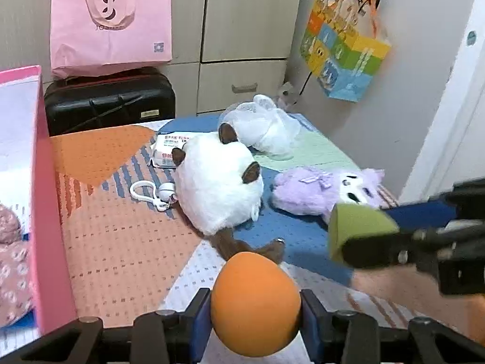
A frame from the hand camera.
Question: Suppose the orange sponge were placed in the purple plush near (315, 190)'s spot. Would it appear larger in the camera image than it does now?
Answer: no

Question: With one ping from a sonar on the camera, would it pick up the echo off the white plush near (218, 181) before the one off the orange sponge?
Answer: no

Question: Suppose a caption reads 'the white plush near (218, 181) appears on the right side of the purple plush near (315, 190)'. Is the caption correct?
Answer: no

